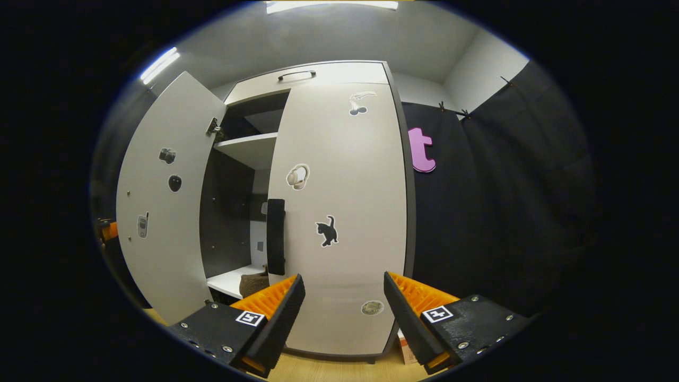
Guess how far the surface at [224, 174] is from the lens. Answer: ~41.3 cm
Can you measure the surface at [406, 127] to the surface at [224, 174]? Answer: ~49.6 cm
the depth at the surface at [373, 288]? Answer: ~23.9 cm
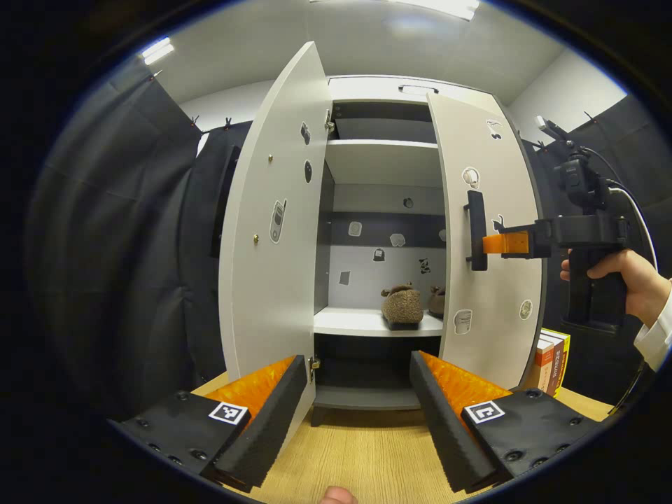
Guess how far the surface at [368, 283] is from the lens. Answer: ~70.5 cm
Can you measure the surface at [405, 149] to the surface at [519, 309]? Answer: ~50.4 cm
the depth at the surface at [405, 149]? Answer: ~49.1 cm
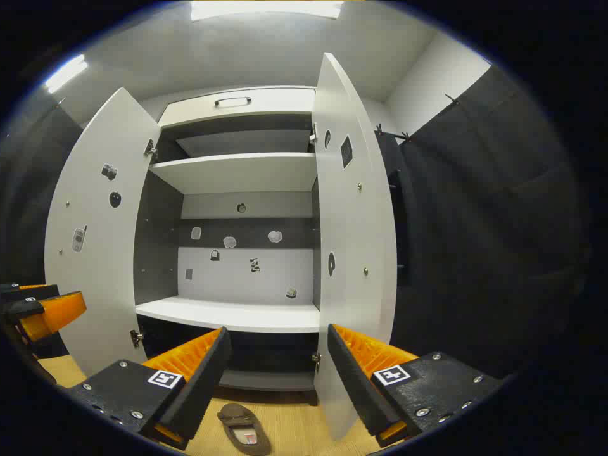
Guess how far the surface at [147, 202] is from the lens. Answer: ~41.1 cm
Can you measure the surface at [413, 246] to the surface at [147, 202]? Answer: ~102.7 cm
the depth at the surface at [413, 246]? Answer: ~83.0 cm
